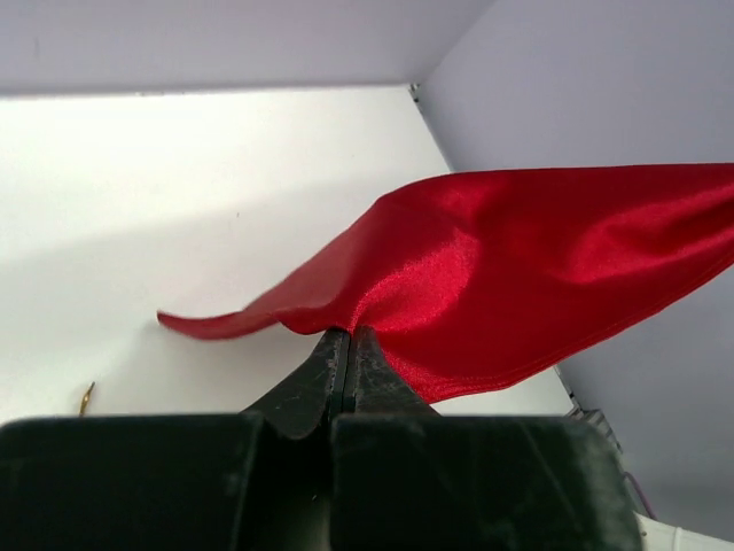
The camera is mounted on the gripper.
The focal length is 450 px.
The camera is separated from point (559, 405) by 81.0 cm.
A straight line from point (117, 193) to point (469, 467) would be 59.5 cm long.
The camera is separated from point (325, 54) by 70.5 cm.
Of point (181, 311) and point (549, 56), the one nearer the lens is point (181, 311).
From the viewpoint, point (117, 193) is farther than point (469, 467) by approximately 49.7 cm.
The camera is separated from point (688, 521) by 79.0 cm.
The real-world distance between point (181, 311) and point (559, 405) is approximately 66.0 cm.
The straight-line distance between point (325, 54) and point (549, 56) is 36.9 cm.
